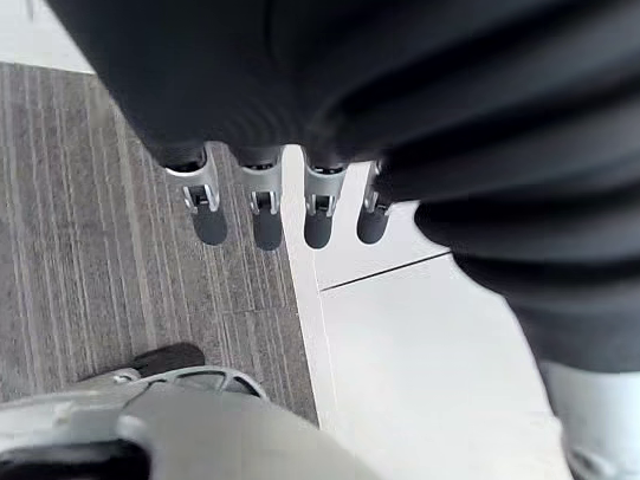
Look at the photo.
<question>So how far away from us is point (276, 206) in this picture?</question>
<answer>7.0 in.</answer>
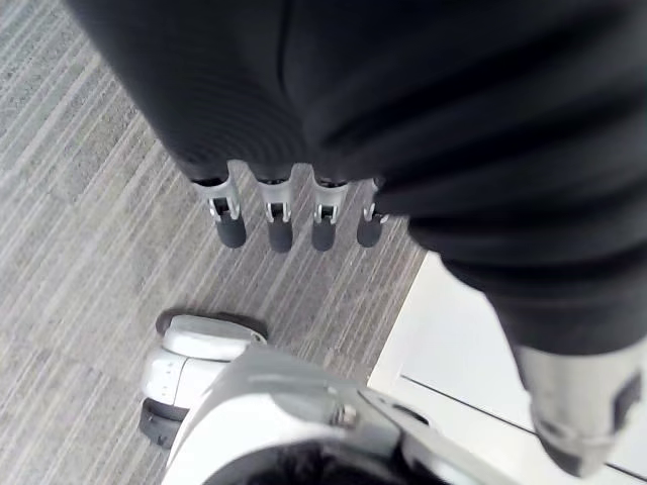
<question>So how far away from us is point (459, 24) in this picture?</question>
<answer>1.5 in.</answer>
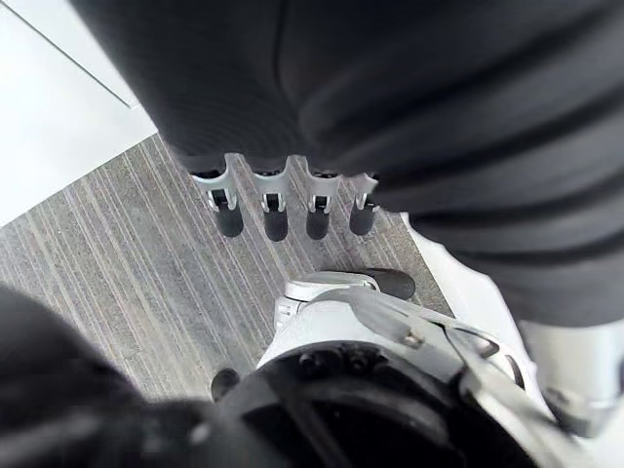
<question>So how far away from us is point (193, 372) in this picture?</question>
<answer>26.2 in.</answer>
